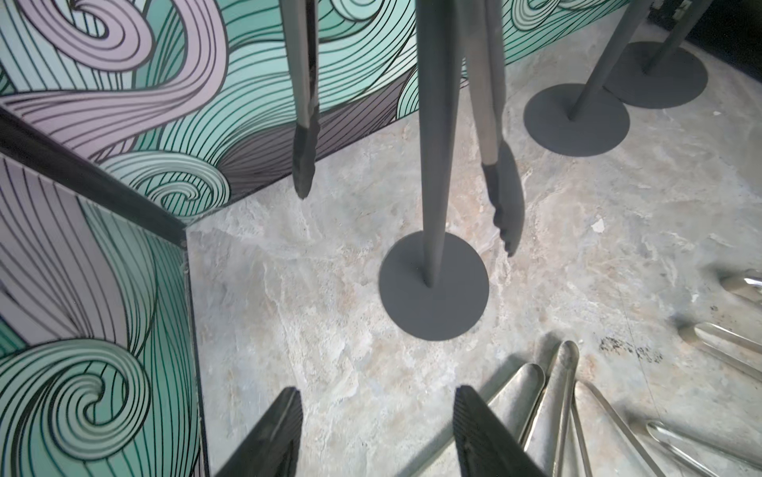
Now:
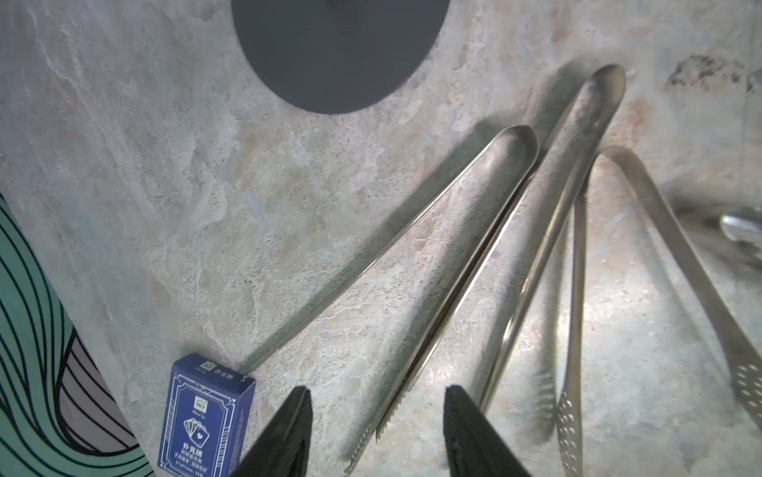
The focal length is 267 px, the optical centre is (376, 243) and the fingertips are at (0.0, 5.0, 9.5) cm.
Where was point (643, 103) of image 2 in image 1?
[591, 356]
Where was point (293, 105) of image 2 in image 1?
[406, 332]
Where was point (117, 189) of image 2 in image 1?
[285, 367]
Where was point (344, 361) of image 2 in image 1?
out of view
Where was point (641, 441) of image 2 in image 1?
out of view
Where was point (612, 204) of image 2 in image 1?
[593, 411]
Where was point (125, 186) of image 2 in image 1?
[291, 365]
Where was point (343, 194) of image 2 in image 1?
[434, 387]
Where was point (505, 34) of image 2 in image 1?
[516, 315]
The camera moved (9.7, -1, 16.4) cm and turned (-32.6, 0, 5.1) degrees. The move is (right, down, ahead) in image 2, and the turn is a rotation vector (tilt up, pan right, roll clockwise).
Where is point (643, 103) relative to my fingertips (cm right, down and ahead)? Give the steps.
In image 1: (591, 356)
Lens distortion: small, but non-square pixels can throw off triangulation
Depth: about 14.5 cm
Right of the camera: about 14.5 cm
Down from the camera: about -7.1 cm
Offset = (right, down, depth) - fingertips = (14.5, -7.1, 14.5) - (0.0, 5.0, 9.5) = (14.5, -12.1, 5.0) cm
Would closing now pinch that exact spot? no
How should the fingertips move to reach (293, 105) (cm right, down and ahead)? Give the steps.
In image 1: (406, 332)
Lens distortion: small
Corrected for the turn = (406, 332) rotated by (32.6, 0, -5.1) degrees = (406, 173)
Shift in x = 406 - 293 = 113 px
Pixels from centre = 406 - 376 = 30 px
Depth = (focal length * move right - pixels from centre * move ahead) / shift = (267 * 9.7 - 30 * 16.4) / 113 = (2589.9 - 492) / 113 = 2097.9 / 113 = 18.6 cm
Right of the camera: about -5.8 cm
Down from the camera: about -9.0 cm
Offset = (right, down, depth) - fingertips = (-5.8, -9.0, 18.6) - (0.0, 5.0, 9.5) = (-5.8, -14.0, 9.1) cm
Would closing now pinch that exact spot? no
